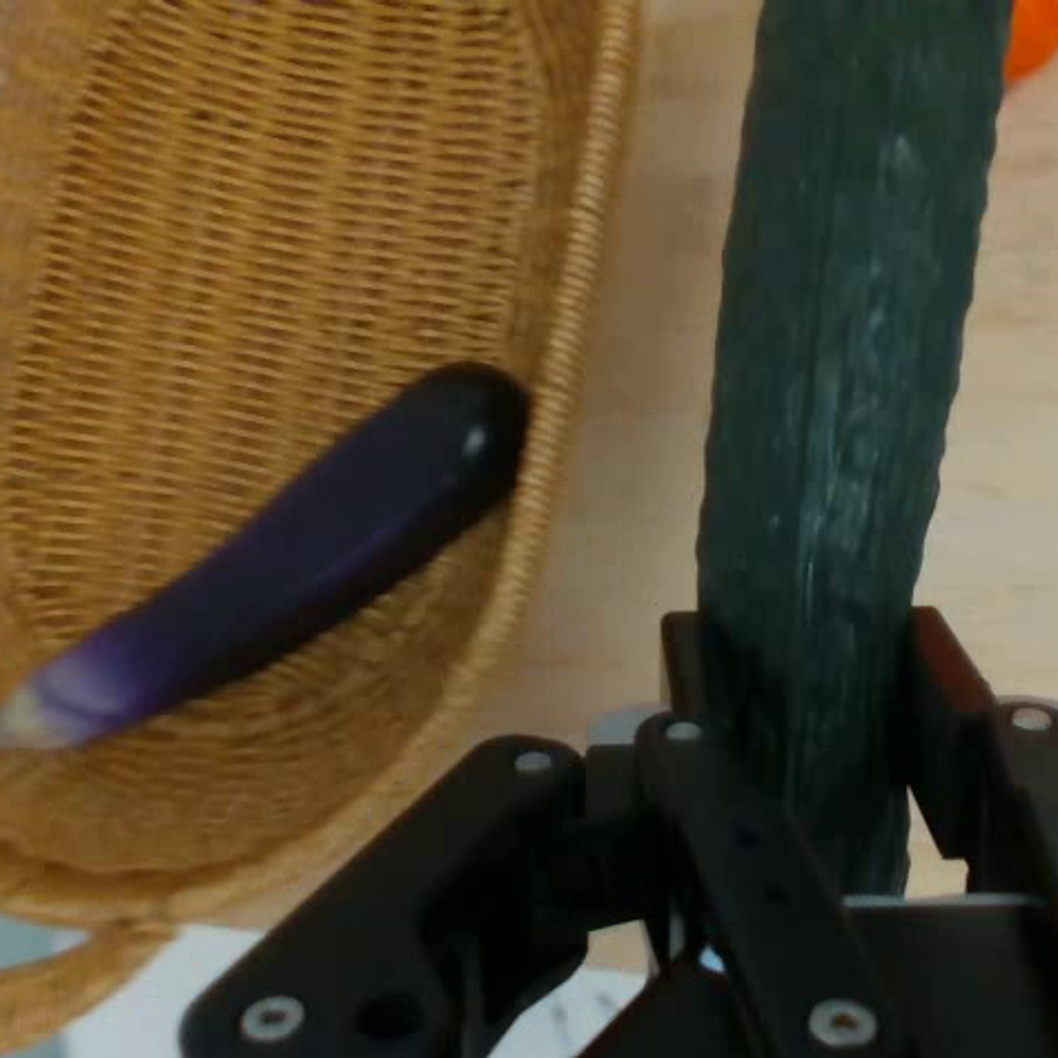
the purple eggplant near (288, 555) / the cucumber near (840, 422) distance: 0.241 m
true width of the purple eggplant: 0.038 m
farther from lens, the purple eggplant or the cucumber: the purple eggplant
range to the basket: 0.443 m
